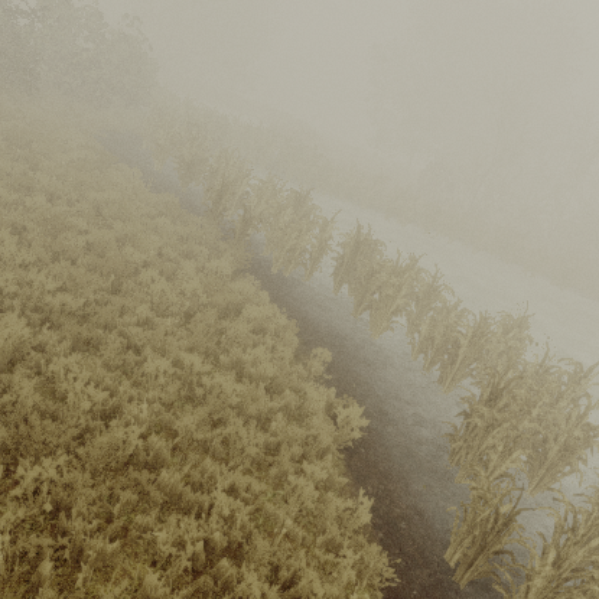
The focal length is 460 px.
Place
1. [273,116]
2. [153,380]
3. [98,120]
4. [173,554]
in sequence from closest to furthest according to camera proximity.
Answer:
[173,554], [153,380], [98,120], [273,116]

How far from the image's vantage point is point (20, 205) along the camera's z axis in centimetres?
987

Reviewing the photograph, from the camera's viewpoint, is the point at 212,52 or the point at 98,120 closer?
the point at 98,120

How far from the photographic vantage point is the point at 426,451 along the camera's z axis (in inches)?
322

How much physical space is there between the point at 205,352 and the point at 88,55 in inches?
760

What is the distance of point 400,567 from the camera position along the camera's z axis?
596cm

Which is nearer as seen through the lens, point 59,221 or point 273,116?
point 59,221

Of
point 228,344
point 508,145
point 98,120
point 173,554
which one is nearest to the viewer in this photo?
point 173,554

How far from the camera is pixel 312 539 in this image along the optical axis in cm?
582

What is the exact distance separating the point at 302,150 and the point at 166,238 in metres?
16.3

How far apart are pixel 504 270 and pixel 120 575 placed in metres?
22.9

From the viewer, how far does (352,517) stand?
6.33 meters

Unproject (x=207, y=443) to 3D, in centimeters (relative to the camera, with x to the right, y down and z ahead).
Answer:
(-123, 187, 633)

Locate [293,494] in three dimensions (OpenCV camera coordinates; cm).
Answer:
(-8, 243, 615)

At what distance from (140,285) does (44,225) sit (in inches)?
93.9

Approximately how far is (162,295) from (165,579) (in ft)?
16.1

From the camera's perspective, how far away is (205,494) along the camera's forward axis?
546 centimetres

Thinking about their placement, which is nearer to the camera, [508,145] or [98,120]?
[98,120]

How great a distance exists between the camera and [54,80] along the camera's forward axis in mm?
20842

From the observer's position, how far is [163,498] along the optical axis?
530 centimetres

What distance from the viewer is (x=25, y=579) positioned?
4363 millimetres

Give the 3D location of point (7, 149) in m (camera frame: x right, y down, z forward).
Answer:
(-7.90, -4.10, 12.05)
